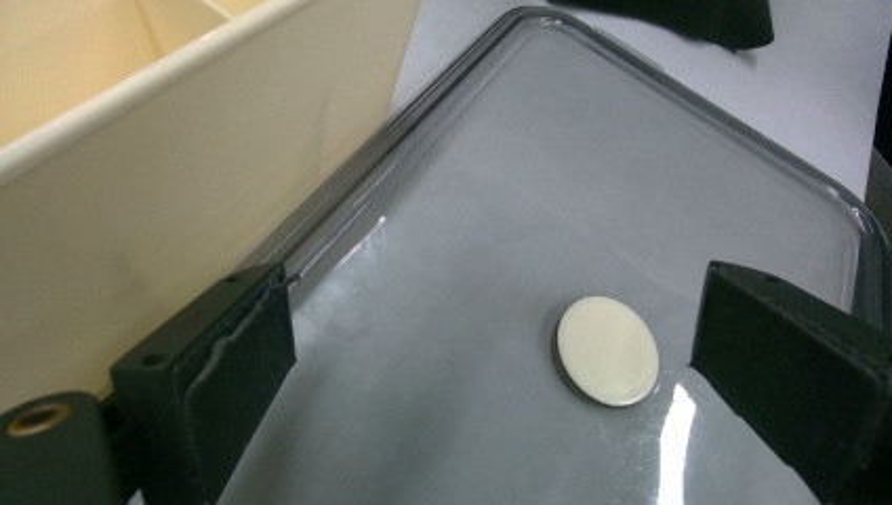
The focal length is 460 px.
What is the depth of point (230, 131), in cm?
8.5
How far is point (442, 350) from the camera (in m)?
0.135
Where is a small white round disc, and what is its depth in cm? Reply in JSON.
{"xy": [609, 358], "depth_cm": 14.3}
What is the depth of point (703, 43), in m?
0.254
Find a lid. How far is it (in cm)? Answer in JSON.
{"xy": [558, 184], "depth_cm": 17.7}
